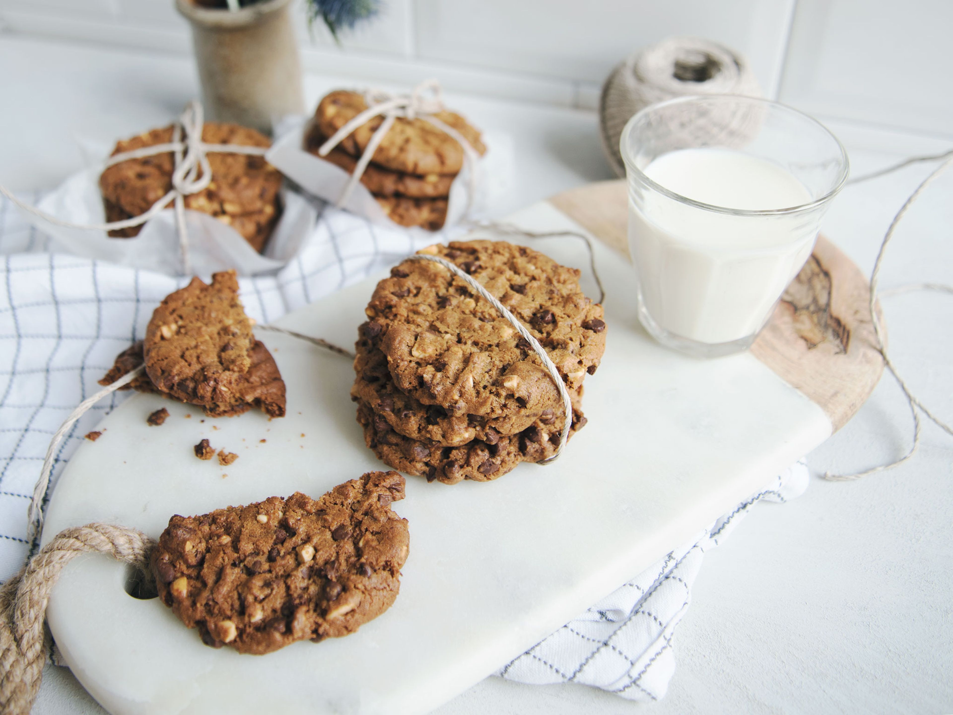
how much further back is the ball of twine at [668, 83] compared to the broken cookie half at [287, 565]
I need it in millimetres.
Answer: About 157mm.
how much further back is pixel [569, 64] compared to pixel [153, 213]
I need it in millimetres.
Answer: About 120mm.
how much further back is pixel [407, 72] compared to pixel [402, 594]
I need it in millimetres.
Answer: About 257mm.
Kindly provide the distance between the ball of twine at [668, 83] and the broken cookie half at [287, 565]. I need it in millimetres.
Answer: About 287mm.
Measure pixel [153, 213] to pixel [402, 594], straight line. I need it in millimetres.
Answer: About 212mm.
